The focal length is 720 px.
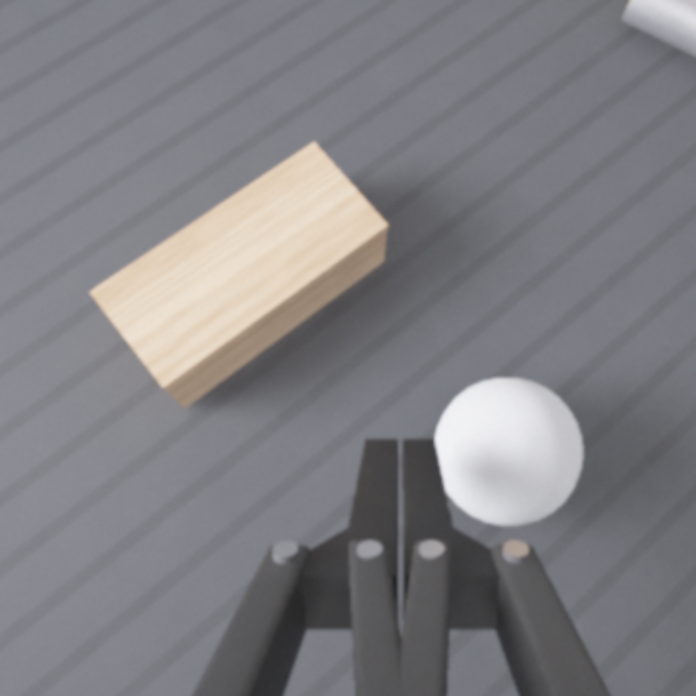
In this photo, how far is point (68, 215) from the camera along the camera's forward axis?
0.24 metres

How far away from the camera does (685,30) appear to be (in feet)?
0.82

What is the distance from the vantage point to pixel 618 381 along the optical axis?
0.23 metres

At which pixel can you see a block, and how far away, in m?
(245,275), 0.208 m

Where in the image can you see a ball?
(509, 450)

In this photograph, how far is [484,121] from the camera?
25.4 cm

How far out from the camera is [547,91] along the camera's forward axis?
25.7cm

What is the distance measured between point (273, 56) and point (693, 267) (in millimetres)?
165

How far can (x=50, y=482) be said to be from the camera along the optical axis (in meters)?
0.22

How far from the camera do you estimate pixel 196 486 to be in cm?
21.7

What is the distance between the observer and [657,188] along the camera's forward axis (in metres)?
0.25

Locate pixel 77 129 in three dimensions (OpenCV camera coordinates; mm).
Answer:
(-91, -74, 252)

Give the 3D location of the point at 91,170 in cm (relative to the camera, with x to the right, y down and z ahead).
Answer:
(-8.5, -5.9, 24.8)
